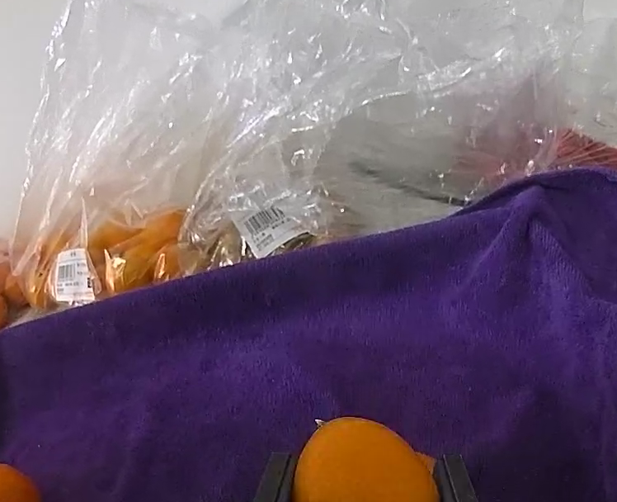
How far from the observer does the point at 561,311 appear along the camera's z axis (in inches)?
7.01

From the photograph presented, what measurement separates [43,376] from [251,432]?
14.9 centimetres

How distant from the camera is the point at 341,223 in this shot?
0.906ft

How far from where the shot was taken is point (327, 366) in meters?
0.219

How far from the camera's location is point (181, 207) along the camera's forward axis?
1.159 feet

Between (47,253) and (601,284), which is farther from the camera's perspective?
(47,253)

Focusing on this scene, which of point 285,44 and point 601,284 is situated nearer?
point 601,284

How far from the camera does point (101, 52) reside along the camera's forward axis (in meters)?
0.303

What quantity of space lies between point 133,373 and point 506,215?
20.6 cm

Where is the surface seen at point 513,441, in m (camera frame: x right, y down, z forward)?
(0.071, 0.065, 0.156)

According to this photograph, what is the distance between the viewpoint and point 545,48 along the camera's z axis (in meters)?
0.203

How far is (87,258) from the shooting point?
0.328 metres

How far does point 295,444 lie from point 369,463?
95 mm

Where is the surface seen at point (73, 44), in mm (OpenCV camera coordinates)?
(-156, -141, 293)

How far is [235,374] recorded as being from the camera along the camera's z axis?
0.761 ft

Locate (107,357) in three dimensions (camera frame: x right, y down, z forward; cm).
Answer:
(-11.3, 5.5, 26.3)

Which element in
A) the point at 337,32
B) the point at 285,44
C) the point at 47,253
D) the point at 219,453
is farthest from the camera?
the point at 47,253

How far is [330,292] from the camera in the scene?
0.247 m

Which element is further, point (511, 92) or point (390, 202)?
point (390, 202)

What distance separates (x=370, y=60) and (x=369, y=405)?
0.540 feet

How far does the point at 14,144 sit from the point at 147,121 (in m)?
0.169

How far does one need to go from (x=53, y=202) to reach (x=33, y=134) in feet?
0.178

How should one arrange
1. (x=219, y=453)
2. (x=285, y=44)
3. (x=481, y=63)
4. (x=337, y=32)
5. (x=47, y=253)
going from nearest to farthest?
(x=219, y=453) < (x=481, y=63) < (x=337, y=32) < (x=285, y=44) < (x=47, y=253)
